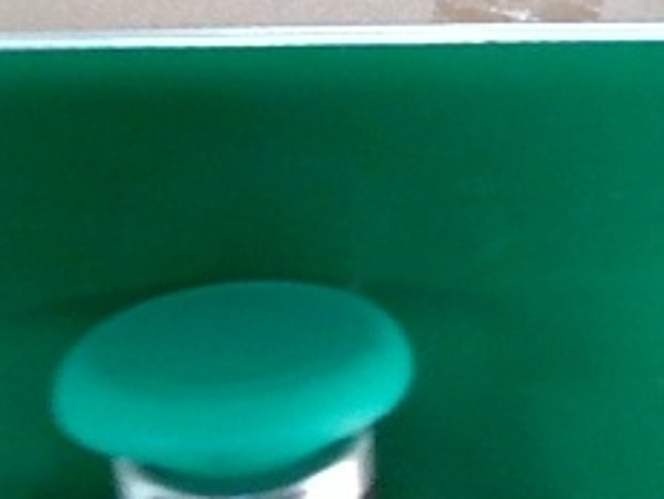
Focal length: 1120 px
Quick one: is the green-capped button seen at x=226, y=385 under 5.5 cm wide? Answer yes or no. yes
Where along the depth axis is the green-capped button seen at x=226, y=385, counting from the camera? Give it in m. The depth is 0.118 m.
